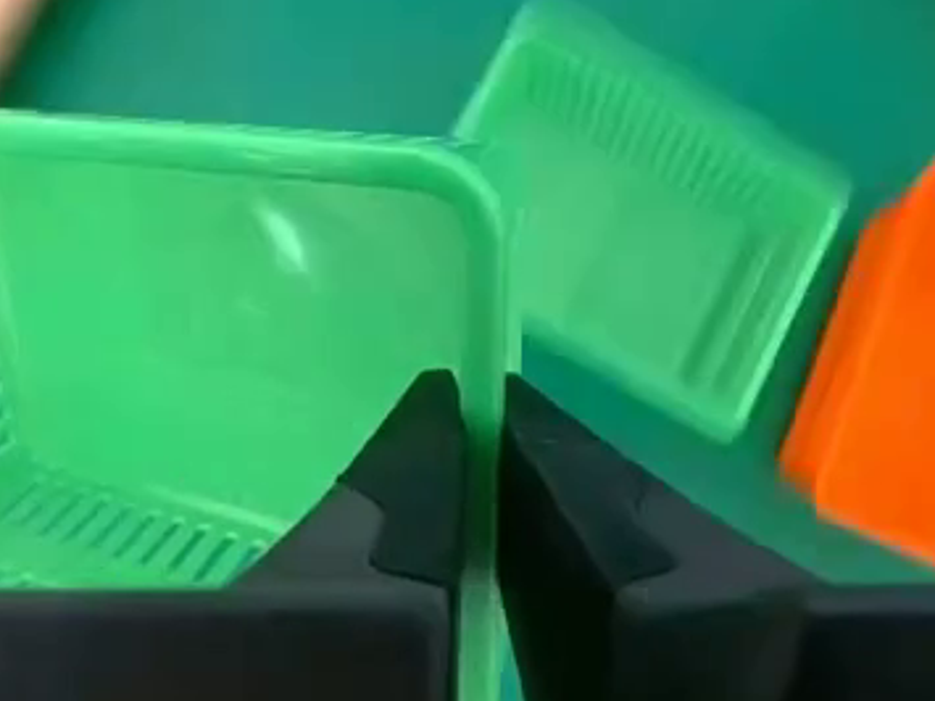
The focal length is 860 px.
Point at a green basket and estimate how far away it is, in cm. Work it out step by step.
Location: (678, 206)
Opposite edges: (462, 116), (794, 310)
Apparent span = sqrt((794 - 462)^2 + (310 - 116)^2) = 385 px
True span ≈ 17.2 cm
Depth = focal length * true span / apparent span = 860 * 17.2 / 385 = 38.4 cm
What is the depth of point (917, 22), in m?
0.432
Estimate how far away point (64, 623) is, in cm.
3.5
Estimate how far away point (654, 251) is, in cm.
39.8
